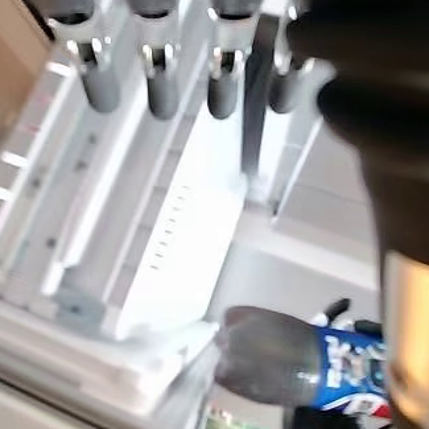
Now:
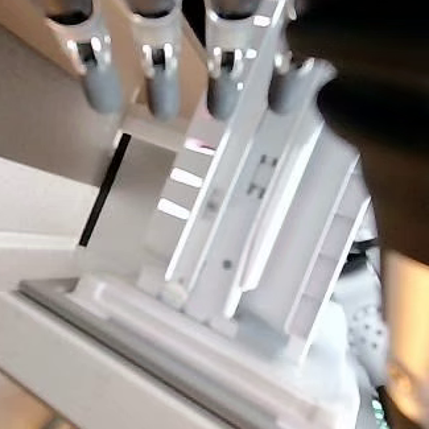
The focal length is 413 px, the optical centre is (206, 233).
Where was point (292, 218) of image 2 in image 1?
[116, 193]
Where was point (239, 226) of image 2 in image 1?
[64, 203]
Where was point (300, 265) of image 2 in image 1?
[121, 237]
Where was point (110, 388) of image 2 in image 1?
out of view
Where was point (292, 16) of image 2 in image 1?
on the gripper
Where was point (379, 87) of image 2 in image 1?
on the gripper
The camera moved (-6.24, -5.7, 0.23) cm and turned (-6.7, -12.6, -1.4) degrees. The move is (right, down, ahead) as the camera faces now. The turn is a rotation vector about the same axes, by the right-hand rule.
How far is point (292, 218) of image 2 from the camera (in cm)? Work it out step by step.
Match in image 1: (116, 193)
Lens distortion: small
Corrected for the turn = (116, 193) rotated by (6.7, 12.6, 1.4) degrees = (209, 144)
Parallax in x = 209 − 292 = -83 px
Pixels from centre = 209 − 206 = 3 px
Depth = (focal length × move right − pixels from centre × move ahead) / parallax = (413 × (-6.24) − 3 × 0.23) / (-83) = (-2577.12 − 0.69) / (-83) = -2577.81 / (-83) = 31.1 cm
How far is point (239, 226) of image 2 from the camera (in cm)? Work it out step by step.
Match in image 1: (64, 203)
Lens distortion: small
Corrected for the turn = (64, 203) rotated by (6.7, 12.6, 1.4) degrees = (160, 154)
Parallax in x = 160 − 239 = -79 px
Pixels from centre = 160 − 206 = -46 px
Depth = (focal length × move right − pixels from centre × move ahead) / parallax = (413 × (-6.24) − (-46) × 0.23) / (-79) = (-2577.12 − (-10.58)) / (-79) = -2566.54 / (-79) = 32.5 cm
